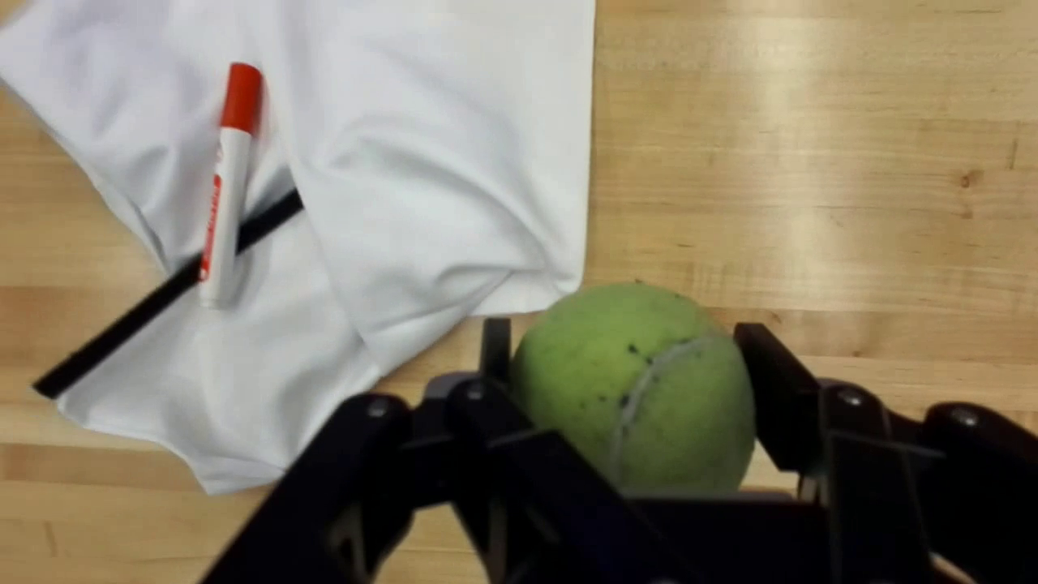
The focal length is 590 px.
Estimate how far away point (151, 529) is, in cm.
38.4
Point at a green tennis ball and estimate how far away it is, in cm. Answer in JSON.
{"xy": [640, 389], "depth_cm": 13.4}
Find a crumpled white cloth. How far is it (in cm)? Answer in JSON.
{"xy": [431, 178], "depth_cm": 31.9}
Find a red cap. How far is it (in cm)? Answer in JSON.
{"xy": [242, 100], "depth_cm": 33.3}
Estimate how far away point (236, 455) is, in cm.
34.9
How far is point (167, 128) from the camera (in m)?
0.326
